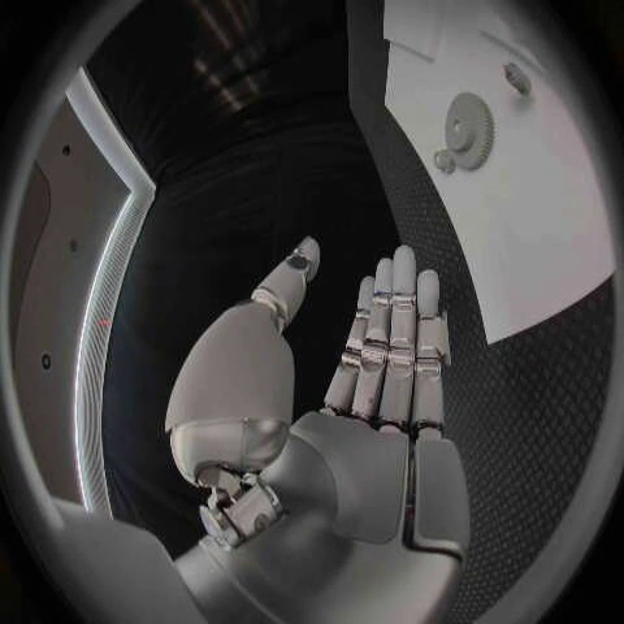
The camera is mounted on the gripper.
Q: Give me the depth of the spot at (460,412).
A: 0.161 metres
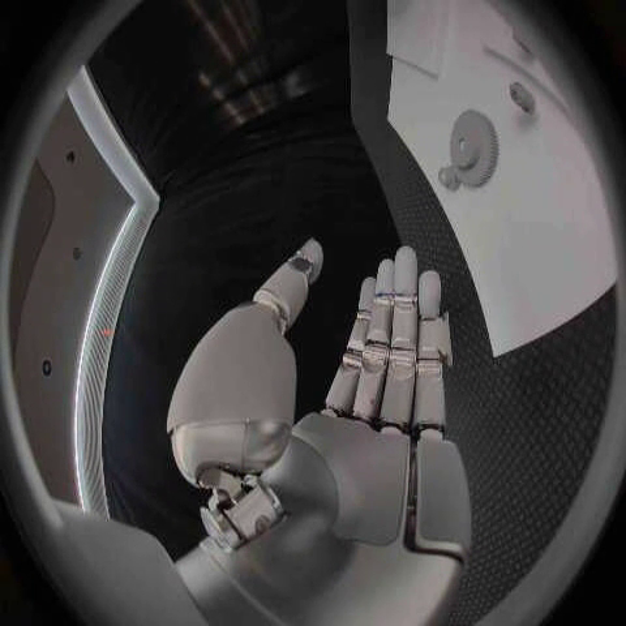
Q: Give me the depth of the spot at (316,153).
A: 0.947 metres
